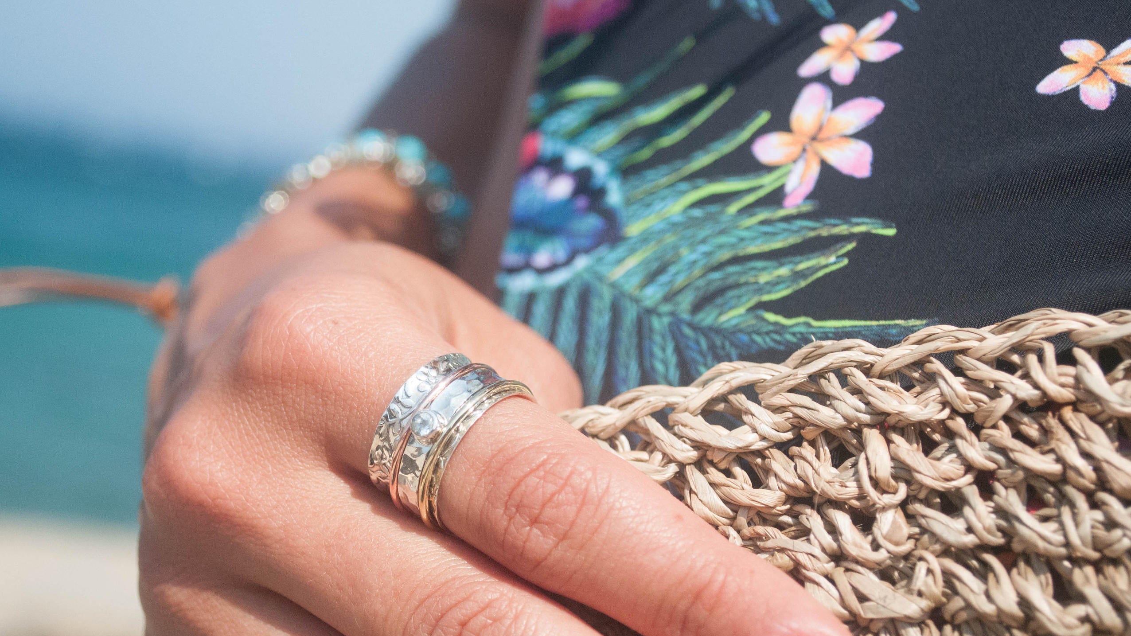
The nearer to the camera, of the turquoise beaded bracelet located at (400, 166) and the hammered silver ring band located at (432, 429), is the hammered silver ring band.
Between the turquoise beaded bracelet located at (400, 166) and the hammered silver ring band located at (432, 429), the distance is 5.8 inches.
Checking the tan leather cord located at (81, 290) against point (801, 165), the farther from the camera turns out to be the tan leather cord located at (81, 290).
